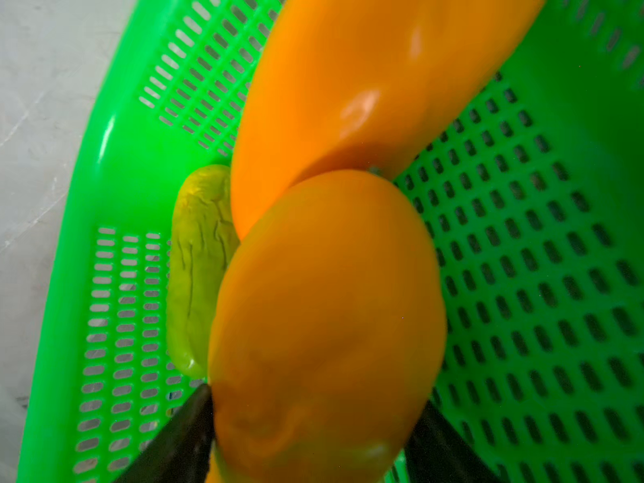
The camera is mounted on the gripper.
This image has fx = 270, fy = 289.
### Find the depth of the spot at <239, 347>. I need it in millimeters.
80 millimeters.

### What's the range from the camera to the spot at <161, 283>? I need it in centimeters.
17.3 centimeters.

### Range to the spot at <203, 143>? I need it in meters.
0.175 meters.

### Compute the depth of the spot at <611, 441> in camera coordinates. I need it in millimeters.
81 millimeters.

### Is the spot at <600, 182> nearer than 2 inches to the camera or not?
No.

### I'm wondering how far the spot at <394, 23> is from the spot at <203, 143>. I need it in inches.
5.6 inches.

